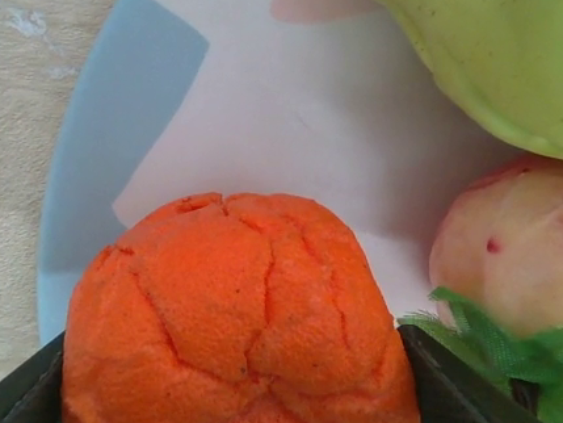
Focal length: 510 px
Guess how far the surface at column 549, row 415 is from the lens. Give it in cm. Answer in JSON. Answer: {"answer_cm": 8.3}
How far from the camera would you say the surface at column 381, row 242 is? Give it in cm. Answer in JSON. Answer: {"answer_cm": 12.9}
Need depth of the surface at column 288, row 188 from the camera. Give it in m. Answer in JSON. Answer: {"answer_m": 0.122}
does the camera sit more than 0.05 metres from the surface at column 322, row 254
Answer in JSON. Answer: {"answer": true}
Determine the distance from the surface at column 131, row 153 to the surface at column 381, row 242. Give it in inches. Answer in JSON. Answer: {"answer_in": 2.5}
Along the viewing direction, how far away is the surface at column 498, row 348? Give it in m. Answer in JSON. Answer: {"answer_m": 0.087}
